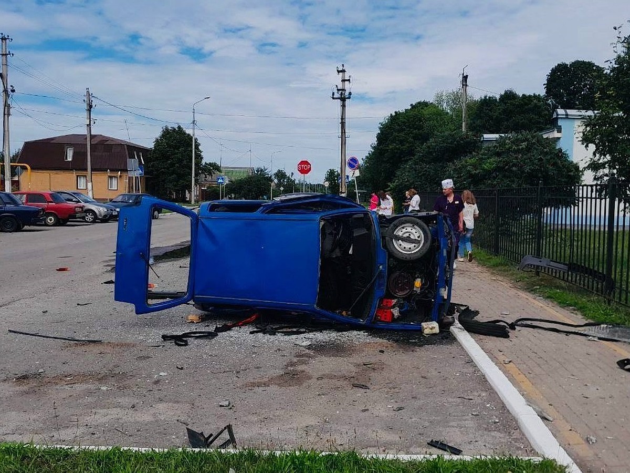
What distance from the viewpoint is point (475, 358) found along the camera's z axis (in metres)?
6.09

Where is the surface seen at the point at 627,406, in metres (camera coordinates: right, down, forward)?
(2.45, 1.33, 4.82)

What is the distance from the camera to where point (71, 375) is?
577cm

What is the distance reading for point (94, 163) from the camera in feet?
215

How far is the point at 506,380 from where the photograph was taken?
5.31m

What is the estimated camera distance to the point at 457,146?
1207 inches

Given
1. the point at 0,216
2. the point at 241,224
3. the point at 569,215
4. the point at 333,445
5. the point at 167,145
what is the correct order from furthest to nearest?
the point at 167,145, the point at 0,216, the point at 569,215, the point at 241,224, the point at 333,445

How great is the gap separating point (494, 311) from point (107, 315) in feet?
17.7

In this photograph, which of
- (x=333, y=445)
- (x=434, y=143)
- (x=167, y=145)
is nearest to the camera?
(x=333, y=445)

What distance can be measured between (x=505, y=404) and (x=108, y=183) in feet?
214

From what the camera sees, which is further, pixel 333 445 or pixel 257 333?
pixel 257 333

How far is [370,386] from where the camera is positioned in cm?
545

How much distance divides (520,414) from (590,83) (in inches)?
613

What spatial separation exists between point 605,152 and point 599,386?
11.5 m

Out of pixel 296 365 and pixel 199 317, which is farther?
pixel 199 317

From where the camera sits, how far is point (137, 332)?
7.52 m

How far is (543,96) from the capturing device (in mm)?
63094

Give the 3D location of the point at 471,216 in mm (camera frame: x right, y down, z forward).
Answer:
(3450, -446, 13609)

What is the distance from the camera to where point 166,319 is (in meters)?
8.22

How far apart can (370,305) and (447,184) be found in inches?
257

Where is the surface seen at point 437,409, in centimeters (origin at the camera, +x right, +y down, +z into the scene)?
(97, 136, 487)

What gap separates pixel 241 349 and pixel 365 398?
2.02 meters

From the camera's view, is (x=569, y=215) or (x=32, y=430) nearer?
(x=32, y=430)
